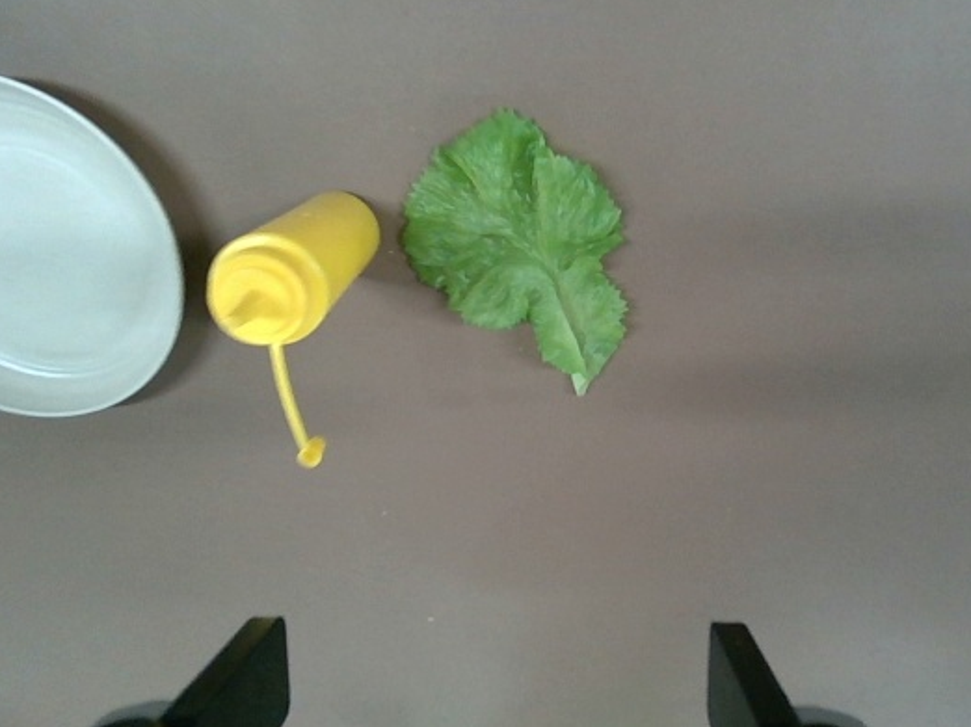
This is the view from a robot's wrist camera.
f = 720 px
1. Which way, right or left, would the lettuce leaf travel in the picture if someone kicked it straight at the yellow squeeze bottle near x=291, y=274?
left
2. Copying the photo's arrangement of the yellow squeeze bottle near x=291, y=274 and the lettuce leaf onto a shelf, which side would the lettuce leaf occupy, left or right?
right
